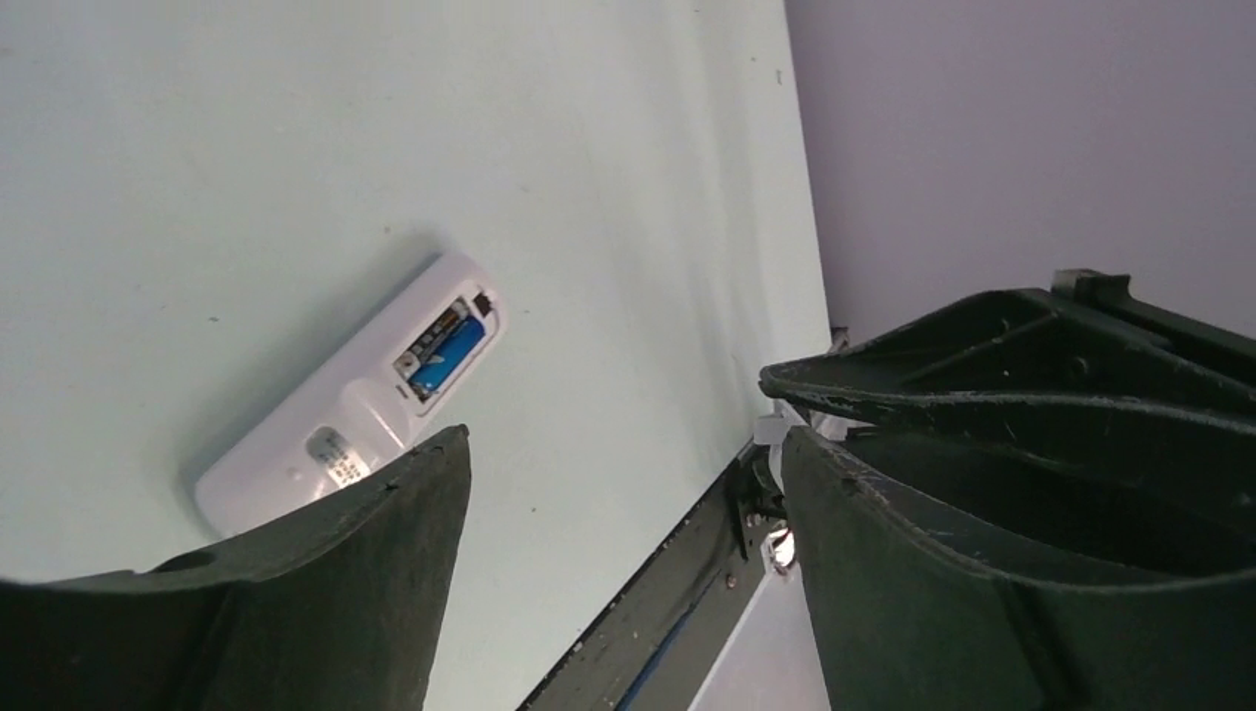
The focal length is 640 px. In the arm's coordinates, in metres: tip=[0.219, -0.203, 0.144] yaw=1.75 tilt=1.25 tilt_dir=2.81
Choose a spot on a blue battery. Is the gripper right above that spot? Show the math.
Blue battery: at (464, 339)
Where the gripper would land: (337, 433)
Error right in the picture ≈ 0.056 m
Error up in the picture ≈ 0.038 m
Picture right, in the arm's axes = (cos(yaw), sin(yaw)) = (cos(1.75), sin(1.75)) = (-0.178, 0.984)
Picture up, in the arm's axes = (-sin(yaw), cos(yaw)) = (-0.984, -0.178)
Move = error right · picture right + error up · picture up = 0.056 · (-0.178, 0.984) + 0.038 · (-0.984, -0.178) = (-0.047, 0.048) m
New position = tip + move = (0.219, -0.203) + (-0.047, 0.048) = (0.172, -0.155) m
Length of the move = √((-0.047)² + 0.048²) = 0.067 m
Lined up (within 0.02 m)? 0.067 ≥ 0.02, so no
